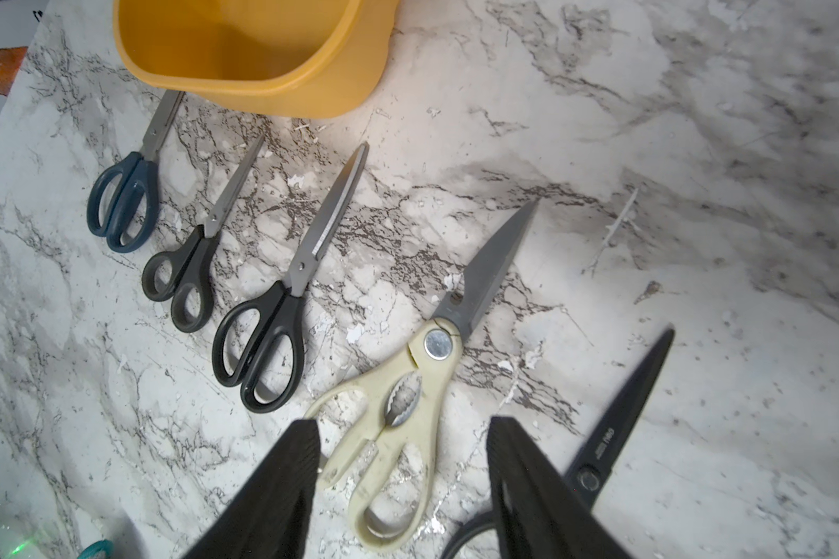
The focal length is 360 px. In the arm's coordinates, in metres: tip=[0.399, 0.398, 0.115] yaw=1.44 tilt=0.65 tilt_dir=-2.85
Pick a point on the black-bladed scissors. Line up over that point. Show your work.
Black-bladed scissors: at (588, 472)
Going straight down, the gripper lands at: (444, 371)
Gap right in the picture ≈ 0.064 m
Gap up in the picture ≈ -0.038 m
Picture right, in the arm's axes = (cos(yaw), sin(yaw)) = (cos(1.44), sin(1.44)) = (0.130, 0.991)
Picture up, in the arm's axes = (-sin(yaw), cos(yaw)) = (-0.991, 0.130)
Move = gap right * picture right + gap up * picture up = 0.064 * (0.130, 0.991) + (-0.038) * (-0.991, 0.130) = (0.046, 0.058) m
Goal = tip + move = (0.399, 0.398) + (0.046, 0.058) = (0.445, 0.456) m
Length of the move = sqrt(0.046^2 + 0.058^2) = 0.074 m
Lined up before moving (within 0.02 m)? 0.074 >= 0.02, so no
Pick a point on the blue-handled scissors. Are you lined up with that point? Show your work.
Blue-handled scissors: at (135, 170)
Going straight down, the gripper lands at: (444, 371)
Gap right in the picture ≈ -0.228 m
Gap up in the picture ≈ 0.119 m
Picture right, in the arm's axes = (cos(yaw), sin(yaw)) = (cos(1.44), sin(1.44)) = (0.130, 0.991)
Picture up, in the arm's axes = (-sin(yaw), cos(yaw)) = (-0.991, 0.130)
Move = gap right * picture right + gap up * picture up = -0.228 * (0.130, 0.991) + 0.119 * (-0.991, 0.130) = (-0.148, -0.210) m
Goal = tip + move = (0.399, 0.398) + (-0.148, -0.210) = (0.251, 0.188) m
Length of the move = sqrt((-0.148)^2 + (-0.210)^2) = 0.257 m
Lined up (within 0.02 m)? 0.257 >= 0.02, so no
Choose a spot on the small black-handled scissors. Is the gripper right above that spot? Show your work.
Small black-handled scissors: at (280, 305)
Going straight down, the gripper lands at: (444, 371)
Gap right in the picture ≈ -0.102 m
Gap up in the picture ≈ 0.029 m
Picture right, in the arm's axes = (cos(yaw), sin(yaw)) = (cos(1.44), sin(1.44)) = (0.130, 0.991)
Picture up, in the arm's axes = (-sin(yaw), cos(yaw)) = (-0.991, 0.130)
Move = gap right * picture right + gap up * picture up = -0.102 * (0.130, 0.991) + 0.029 * (-0.991, 0.130) = (-0.042, -0.097) m
Goal = tip + move = (0.399, 0.398) + (-0.042, -0.097) = (0.357, 0.301) m
Length of the move = sqrt((-0.042)^2 + (-0.097)^2) = 0.106 m
Lined up (within 0.02 m)? 0.106 >= 0.02, so no
